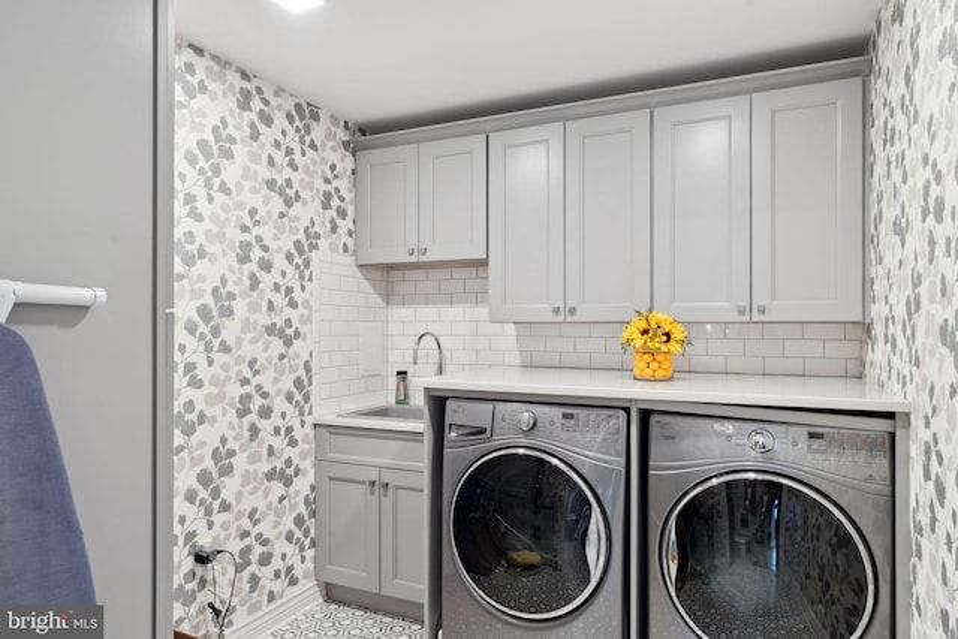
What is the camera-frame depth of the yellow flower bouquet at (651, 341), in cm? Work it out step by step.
Edges: (652, 310), (652, 380)
True size across the view ≈ 29.3 cm
Apparent size = 380 - 310 = 70 px
Focal length ≈ 610 px
Distance = focal length × true size / apparent size = 610 × 29.3 / 70 = 255.3 cm
